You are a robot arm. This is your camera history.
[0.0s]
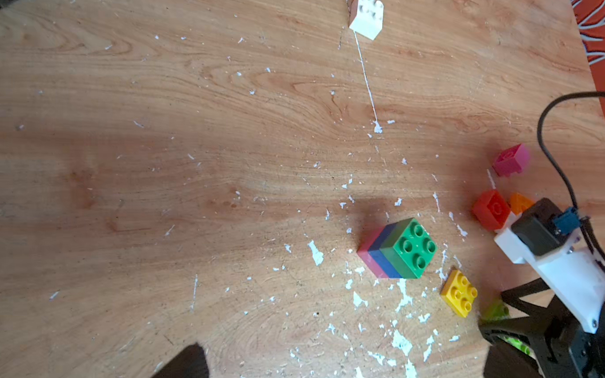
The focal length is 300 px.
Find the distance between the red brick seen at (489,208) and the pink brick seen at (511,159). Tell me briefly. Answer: Roughly 7.4 centimetres in a straight line.
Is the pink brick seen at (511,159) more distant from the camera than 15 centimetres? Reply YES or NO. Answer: YES
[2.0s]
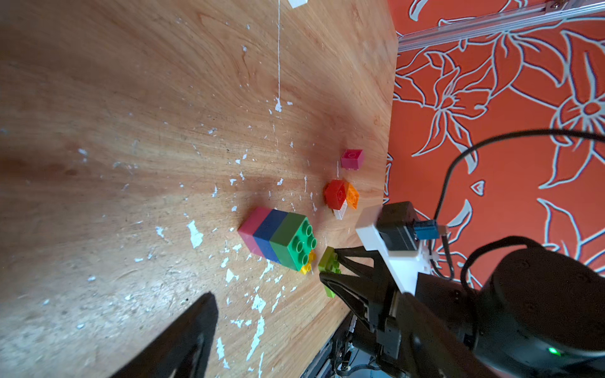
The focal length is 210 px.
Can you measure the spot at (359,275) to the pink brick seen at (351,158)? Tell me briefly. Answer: Just about 17.8 centimetres.
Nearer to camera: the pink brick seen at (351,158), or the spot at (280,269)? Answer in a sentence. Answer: Pretty sure it's the spot at (280,269).
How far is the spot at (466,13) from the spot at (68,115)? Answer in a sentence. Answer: They're about 86.9 centimetres apart.
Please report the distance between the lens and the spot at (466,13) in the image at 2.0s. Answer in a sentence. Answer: I'd say 60.1 centimetres.
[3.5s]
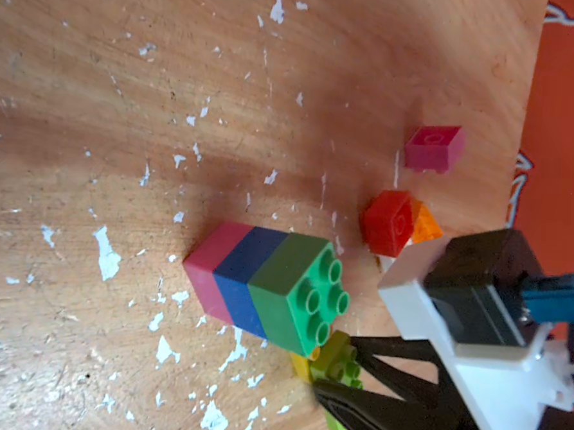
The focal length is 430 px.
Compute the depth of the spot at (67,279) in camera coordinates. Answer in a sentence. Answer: It's roughly 14.1 centimetres from the lens.
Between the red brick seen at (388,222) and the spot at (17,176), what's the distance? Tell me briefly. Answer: Estimated: 23.4 centimetres.
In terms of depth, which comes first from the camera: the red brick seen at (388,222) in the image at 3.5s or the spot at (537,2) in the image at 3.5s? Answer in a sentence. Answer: The red brick seen at (388,222) in the image at 3.5s is closest.
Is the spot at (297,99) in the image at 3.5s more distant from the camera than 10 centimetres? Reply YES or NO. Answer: YES
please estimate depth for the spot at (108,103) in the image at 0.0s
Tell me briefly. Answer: Looks like 23.1 centimetres.
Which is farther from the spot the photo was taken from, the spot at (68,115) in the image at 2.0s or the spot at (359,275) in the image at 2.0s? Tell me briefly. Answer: The spot at (359,275) in the image at 2.0s, I'd say.
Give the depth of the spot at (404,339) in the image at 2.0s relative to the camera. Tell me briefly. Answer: About 8.8 centimetres from the camera.
